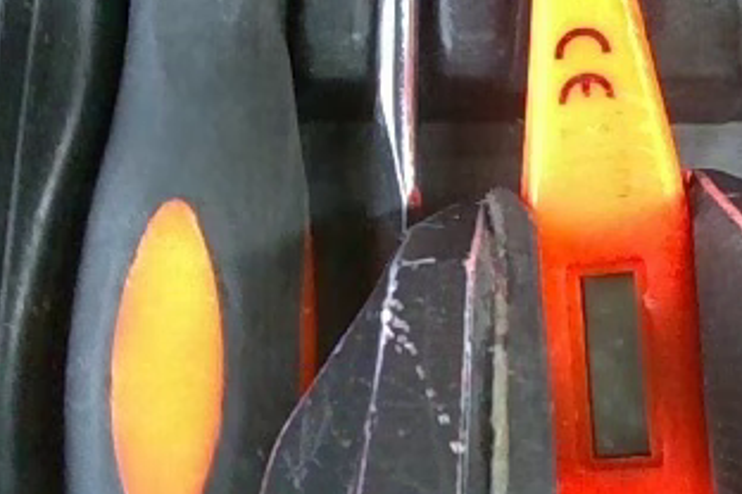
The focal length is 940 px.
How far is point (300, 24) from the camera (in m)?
0.110
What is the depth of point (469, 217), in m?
0.088
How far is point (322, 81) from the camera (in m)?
0.111
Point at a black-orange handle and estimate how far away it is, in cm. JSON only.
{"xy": [186, 319], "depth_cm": 9.2}
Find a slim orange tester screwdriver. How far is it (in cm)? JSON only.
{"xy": [583, 153], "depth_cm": 9.6}
